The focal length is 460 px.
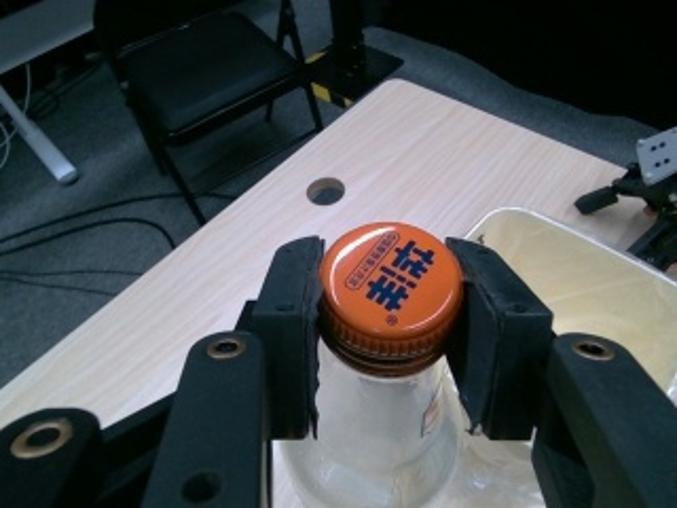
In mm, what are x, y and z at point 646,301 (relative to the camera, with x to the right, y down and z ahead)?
(223, 34, 327)

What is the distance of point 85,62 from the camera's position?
7.137 feet

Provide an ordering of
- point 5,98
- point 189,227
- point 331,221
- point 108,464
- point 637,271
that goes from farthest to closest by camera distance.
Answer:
point 5,98 → point 189,227 → point 331,221 → point 637,271 → point 108,464

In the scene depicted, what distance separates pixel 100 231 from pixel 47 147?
507mm

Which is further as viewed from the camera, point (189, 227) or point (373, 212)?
point (189, 227)

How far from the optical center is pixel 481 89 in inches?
64.94

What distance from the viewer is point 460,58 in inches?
70.04

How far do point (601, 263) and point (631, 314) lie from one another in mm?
48

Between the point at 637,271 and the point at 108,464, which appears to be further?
the point at 637,271

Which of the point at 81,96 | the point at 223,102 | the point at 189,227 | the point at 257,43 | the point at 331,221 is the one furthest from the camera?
the point at 81,96

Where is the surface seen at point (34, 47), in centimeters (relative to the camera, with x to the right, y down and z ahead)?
(-115.0, -78.3, 174.3)

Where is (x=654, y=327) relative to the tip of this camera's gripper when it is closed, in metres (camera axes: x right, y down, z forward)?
(0.221, 0.046, 0.218)

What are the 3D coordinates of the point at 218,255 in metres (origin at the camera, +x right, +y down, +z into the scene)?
(-0.143, 0.001, 0.553)

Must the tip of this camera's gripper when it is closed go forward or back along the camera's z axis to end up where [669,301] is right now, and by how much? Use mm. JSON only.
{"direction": "forward", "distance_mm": 197}

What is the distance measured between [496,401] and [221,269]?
48.9 cm

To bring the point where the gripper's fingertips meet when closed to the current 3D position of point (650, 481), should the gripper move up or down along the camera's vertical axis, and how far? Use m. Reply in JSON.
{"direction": "down", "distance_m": 0.016}

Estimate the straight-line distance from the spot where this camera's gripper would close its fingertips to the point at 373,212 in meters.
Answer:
0.46

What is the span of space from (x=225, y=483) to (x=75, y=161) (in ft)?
6.53

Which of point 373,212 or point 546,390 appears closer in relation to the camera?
point 546,390

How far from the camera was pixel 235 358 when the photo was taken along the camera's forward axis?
0.07 metres

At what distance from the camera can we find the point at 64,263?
4.768 ft

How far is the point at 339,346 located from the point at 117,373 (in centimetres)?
46.1

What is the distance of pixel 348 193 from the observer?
1.931 ft

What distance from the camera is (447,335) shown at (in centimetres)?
8.8

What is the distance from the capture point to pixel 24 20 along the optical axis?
185.5 centimetres

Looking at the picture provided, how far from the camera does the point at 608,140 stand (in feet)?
4.67

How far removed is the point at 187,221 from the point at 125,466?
1.52 meters
